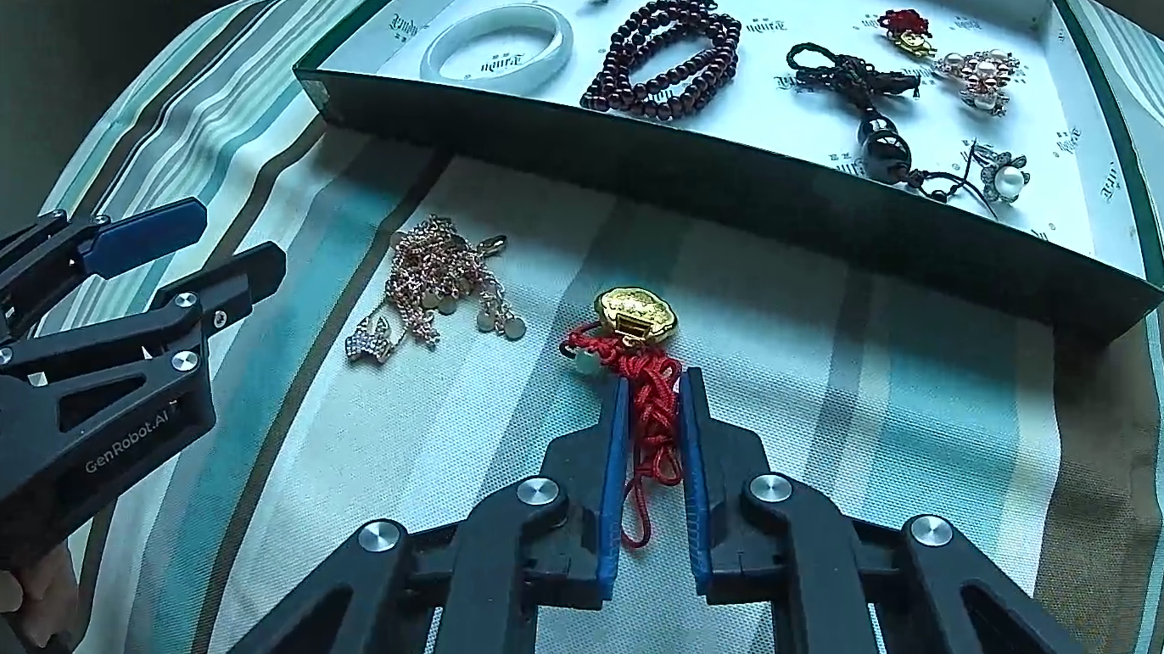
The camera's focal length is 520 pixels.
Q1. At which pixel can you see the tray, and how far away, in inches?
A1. x=733, y=181, 5.4 inches

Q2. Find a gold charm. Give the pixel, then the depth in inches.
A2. x=634, y=314, 5.2 inches

